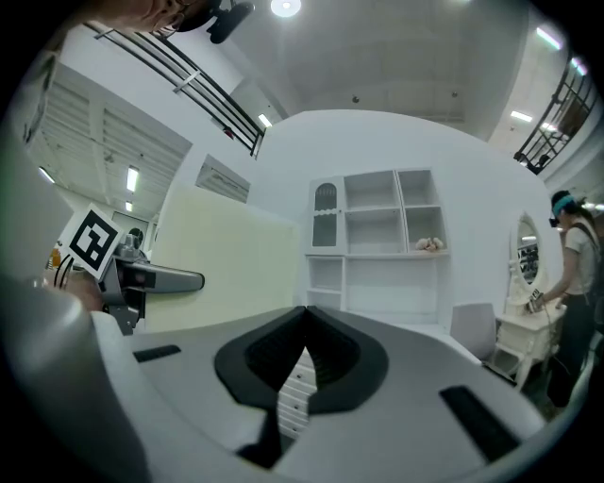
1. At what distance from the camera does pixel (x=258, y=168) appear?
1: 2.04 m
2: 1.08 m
1
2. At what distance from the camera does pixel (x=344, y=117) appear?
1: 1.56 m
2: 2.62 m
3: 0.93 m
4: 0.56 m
1
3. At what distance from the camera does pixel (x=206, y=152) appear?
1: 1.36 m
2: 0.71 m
1
